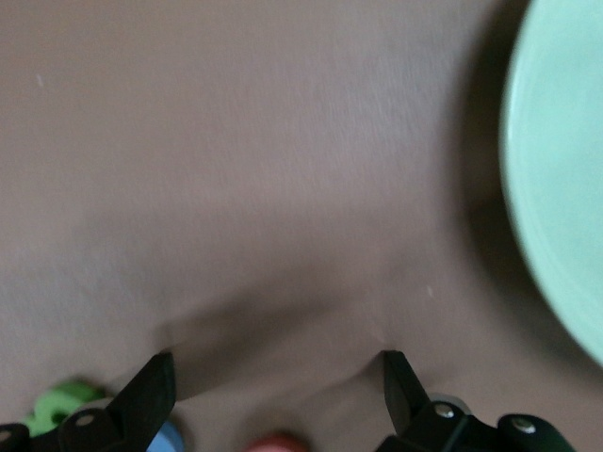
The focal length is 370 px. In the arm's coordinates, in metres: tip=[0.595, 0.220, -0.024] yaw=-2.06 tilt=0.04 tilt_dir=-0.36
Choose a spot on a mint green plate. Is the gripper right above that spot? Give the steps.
Mint green plate: pixel (551, 140)
Going straight down, the gripper lands at: (279, 360)
Offset right in the picture ≈ 0.103 m
Offset up in the picture ≈ 0.092 m
Picture right, in the arm's axes = (cos(yaw), sin(yaw)) = (cos(-2.06), sin(-2.06)) = (-0.470, -0.883)
Picture up, in the arm's axes = (-sin(yaw), cos(yaw)) = (0.883, -0.470)
Move = offset right × picture right + offset up × picture up = 0.103 × (-0.470, -0.883) + 0.092 × (0.883, -0.470) = (0.033, -0.134) m
New position = tip + move = (0.595, 0.220) + (0.033, -0.134) = (0.628, 0.086) m
Distance to move = √(0.033² + (-0.134)²) = 0.138 m
Lined up (within 0.02 m)? 0.138 ≥ 0.02, so no
